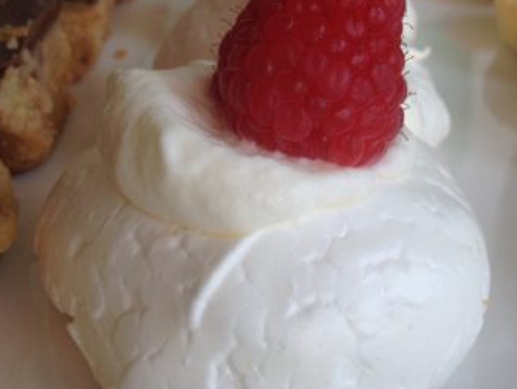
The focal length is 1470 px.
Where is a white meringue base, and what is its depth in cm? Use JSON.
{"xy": [267, 307], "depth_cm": 18.1}
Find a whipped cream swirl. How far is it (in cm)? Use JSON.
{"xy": [214, 161], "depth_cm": 18.2}
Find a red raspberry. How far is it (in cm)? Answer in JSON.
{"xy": [318, 55], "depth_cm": 17.9}
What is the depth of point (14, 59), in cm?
23.5
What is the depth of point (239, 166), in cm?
18.2
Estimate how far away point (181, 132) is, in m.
0.184
